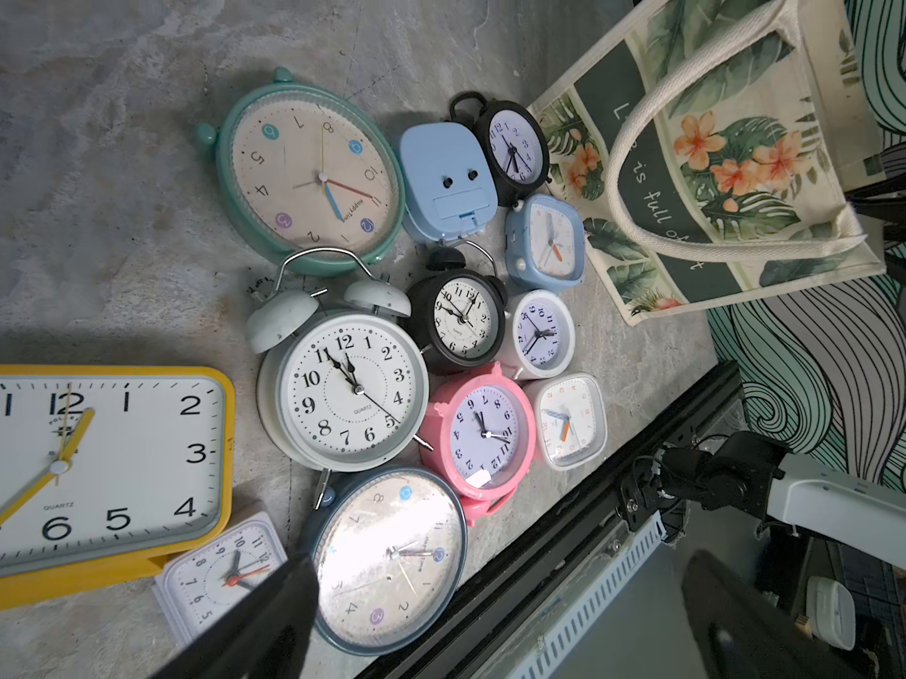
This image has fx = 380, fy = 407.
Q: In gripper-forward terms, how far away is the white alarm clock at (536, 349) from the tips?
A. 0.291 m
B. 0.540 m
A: A
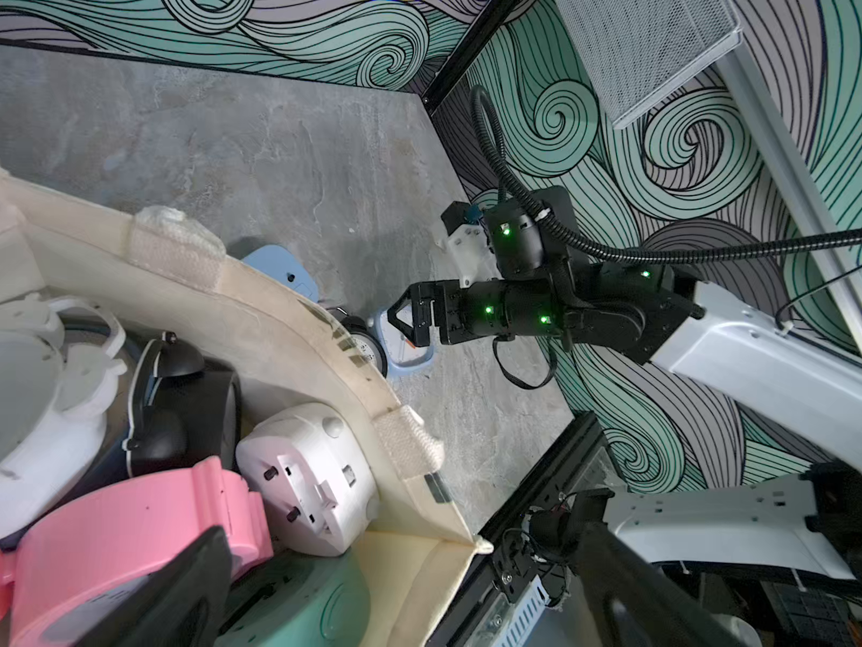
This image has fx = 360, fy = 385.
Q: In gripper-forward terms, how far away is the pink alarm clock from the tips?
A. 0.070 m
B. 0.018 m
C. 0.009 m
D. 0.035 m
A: D
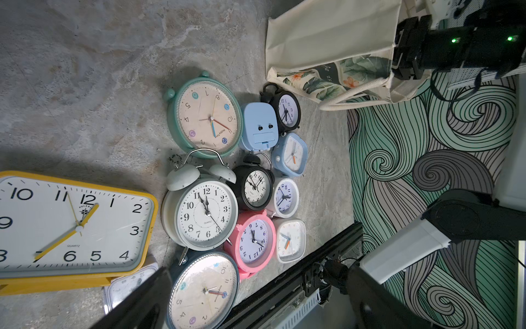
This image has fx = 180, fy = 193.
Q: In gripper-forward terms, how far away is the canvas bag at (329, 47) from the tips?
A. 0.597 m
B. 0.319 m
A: B
